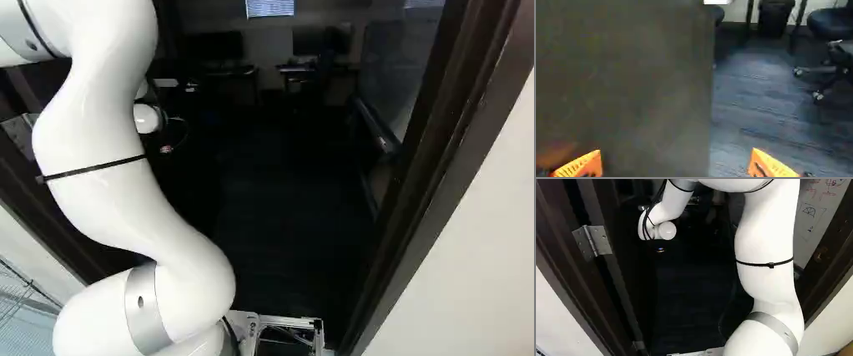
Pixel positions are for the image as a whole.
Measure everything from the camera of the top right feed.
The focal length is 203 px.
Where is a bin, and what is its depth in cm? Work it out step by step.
Position in the image: (776, 14)
Endpoints: (758, 16), (788, 18)
Size in the image = sqrt((788 - 758)**2 + (18 - 16)**2) = 30 px
Physical size ~ 31.9 cm
Distance from the camera = focal length * physical size / size in the image = 203 * 31.9 / 30 = 215.9 cm
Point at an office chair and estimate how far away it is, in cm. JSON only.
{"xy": [841, 24], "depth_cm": 129.4}
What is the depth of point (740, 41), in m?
2.40
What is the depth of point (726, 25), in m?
2.78
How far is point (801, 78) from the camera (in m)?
1.76
